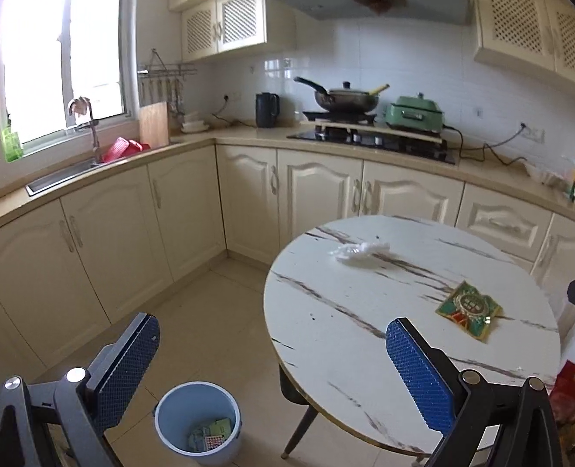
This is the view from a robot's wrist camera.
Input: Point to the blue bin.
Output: (198, 422)
